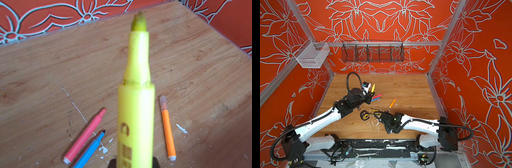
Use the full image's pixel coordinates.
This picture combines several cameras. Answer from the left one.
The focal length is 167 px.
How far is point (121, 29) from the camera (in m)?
0.562
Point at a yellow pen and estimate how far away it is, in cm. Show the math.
Location: (136, 122)
Edge pixels: (117, 119), (154, 120)
Size in pixels = √((154 − 117)² + (120 − 119)²) = 37 px
Physical size ≈ 1.5 cm
Distance = focal length × physical size ÷ size in pixels = 167 × 1.5 ÷ 37 = 6.8 cm
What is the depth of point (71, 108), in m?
0.370
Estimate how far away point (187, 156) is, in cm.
34.1
